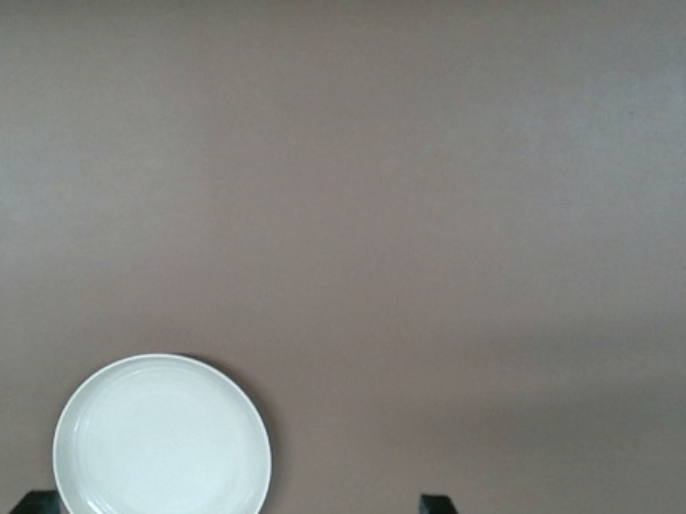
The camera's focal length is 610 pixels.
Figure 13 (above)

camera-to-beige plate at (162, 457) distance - 0.544 m.
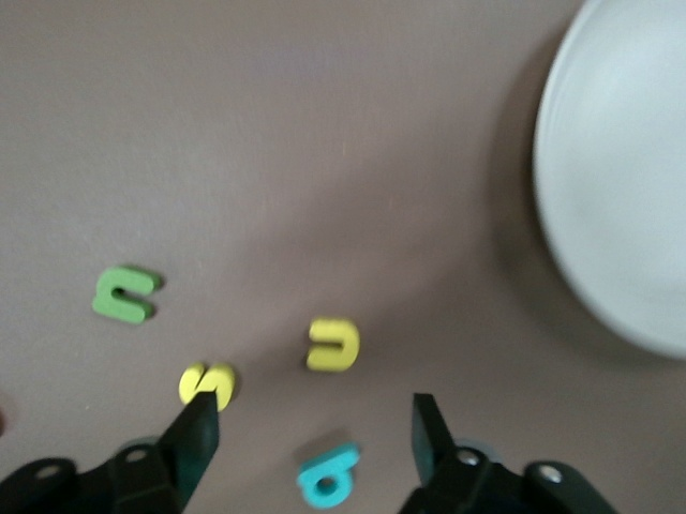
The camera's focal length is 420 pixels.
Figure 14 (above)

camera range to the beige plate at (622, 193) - 0.208 m.
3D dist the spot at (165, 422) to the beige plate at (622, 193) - 0.257 m.
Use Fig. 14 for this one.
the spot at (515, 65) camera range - 0.200 m.
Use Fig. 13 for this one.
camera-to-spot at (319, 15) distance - 0.537 m.
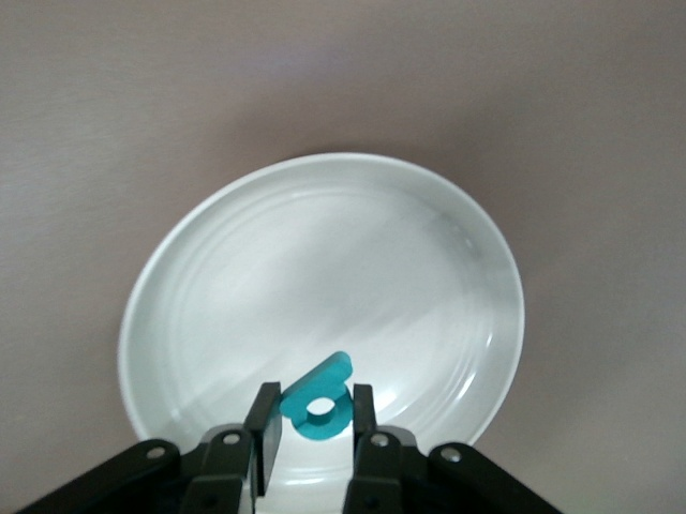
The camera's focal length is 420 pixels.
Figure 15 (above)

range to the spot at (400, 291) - 0.221 m.
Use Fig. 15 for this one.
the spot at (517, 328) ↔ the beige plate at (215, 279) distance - 0.157 m.
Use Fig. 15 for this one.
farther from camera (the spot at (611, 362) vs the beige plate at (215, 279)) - The spot at (611, 362).
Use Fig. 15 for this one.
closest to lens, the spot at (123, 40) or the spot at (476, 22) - The spot at (123, 40).
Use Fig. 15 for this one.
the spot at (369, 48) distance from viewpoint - 0.188 m.
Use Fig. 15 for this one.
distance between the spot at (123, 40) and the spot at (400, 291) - 0.169 m.
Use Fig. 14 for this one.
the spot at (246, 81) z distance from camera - 0.191 m.
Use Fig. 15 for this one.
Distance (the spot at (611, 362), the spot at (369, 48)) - 0.252 m.
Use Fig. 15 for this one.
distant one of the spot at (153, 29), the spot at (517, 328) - The spot at (517, 328).
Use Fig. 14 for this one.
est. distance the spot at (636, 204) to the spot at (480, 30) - 0.117 m.
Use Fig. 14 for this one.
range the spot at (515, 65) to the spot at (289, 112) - 0.111 m.
